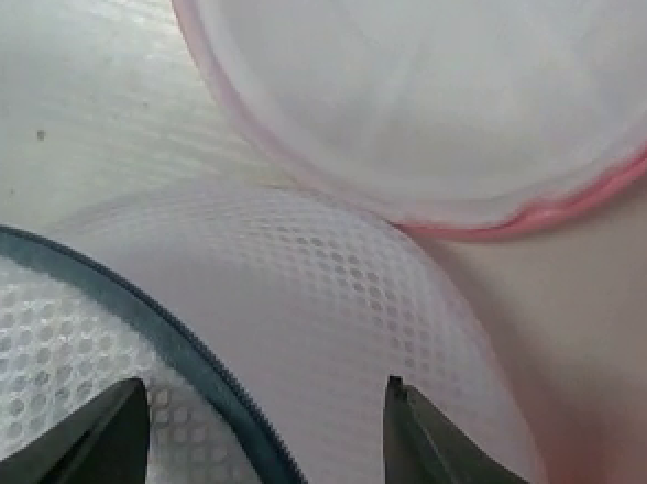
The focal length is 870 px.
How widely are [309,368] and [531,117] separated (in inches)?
3.85

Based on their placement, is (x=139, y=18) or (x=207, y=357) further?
(x=139, y=18)

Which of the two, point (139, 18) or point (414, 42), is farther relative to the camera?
point (139, 18)

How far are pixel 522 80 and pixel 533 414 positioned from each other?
3.75 inches

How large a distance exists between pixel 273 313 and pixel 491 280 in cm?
8.8

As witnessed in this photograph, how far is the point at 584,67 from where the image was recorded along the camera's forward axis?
22.8 centimetres

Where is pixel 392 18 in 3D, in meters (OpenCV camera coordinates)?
(0.019, -0.061, 0.244)

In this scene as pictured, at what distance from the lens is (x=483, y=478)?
0.321ft

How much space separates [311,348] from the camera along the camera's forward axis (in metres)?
0.185

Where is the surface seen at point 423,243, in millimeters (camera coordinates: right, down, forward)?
(29, 1, 256)

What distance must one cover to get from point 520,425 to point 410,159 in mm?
79

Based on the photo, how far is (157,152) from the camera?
27.7cm

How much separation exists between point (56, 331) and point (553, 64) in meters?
0.147

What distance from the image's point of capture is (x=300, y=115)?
0.824 ft

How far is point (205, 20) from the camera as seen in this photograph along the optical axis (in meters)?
0.254

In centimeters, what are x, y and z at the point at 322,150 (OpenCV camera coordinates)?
(0.0, -2.6, 25.0)

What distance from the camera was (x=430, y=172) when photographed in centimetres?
24.2

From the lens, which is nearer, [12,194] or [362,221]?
[362,221]

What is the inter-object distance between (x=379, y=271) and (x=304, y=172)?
0.179ft

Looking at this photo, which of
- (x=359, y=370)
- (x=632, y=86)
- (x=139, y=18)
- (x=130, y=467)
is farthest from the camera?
(x=139, y=18)

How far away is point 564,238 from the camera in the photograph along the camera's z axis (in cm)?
24.4

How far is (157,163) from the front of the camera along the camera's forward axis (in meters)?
0.278

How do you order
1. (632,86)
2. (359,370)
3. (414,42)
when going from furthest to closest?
(414,42) → (632,86) → (359,370)
